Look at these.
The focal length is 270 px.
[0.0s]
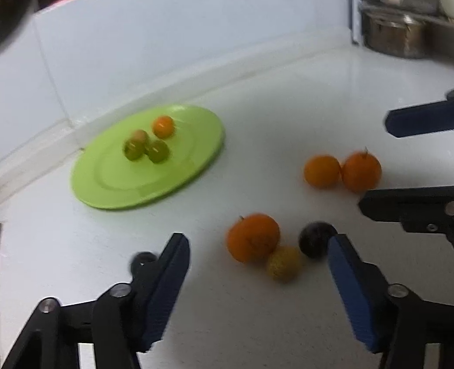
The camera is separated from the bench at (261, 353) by 15 centimeters.
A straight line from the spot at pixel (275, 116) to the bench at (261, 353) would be 31 centimeters long.
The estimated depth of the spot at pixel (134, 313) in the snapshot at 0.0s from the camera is 7 centimeters.
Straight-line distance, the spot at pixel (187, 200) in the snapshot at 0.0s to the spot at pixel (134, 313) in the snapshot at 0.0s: 21 centimeters.
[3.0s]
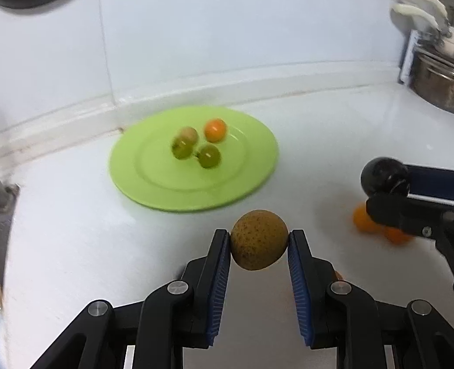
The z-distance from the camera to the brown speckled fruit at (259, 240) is 11 centimeters.
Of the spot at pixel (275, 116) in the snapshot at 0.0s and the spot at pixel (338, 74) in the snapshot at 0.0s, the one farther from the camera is the spot at pixel (338, 74) in the snapshot at 0.0s.
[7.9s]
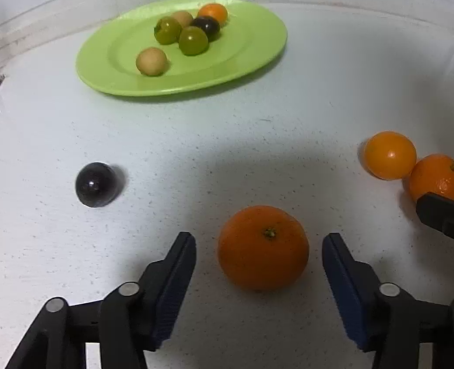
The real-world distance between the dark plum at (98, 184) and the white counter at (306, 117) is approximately 15 centimeters.
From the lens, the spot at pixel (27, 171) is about 17 centimeters away.
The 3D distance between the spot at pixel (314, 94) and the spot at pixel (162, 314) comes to 20 centimeters.
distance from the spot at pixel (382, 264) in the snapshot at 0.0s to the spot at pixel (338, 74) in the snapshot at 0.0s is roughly 42 centimeters
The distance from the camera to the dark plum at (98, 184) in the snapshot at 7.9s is 14 centimeters.
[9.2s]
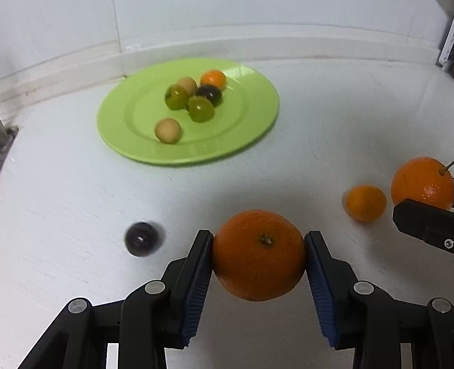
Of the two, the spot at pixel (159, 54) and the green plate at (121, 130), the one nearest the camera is the green plate at (121, 130).
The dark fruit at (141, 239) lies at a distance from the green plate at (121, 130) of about 14 centimeters.
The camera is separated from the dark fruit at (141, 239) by 19 centimeters.
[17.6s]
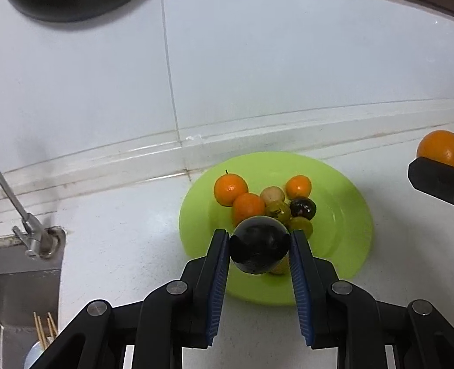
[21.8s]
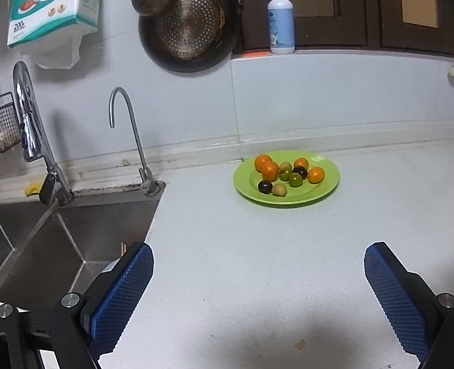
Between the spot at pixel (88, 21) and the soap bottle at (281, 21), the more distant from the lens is the soap bottle at (281, 21).
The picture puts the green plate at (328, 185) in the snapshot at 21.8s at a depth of 49 centimeters.
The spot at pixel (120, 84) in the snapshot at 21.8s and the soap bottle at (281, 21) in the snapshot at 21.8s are 41 centimeters apart.
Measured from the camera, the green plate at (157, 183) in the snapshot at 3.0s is 31 centimeters away.
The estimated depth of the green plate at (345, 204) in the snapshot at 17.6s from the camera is 30 centimeters.
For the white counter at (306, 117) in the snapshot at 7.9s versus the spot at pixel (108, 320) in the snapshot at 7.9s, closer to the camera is the spot at pixel (108, 320) in the snapshot at 7.9s.
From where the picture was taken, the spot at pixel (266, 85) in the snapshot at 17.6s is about 34 centimeters away.
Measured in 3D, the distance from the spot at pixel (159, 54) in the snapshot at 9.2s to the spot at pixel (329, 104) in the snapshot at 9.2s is 27 centimeters.
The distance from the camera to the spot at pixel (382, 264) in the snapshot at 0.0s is 18 centimeters.
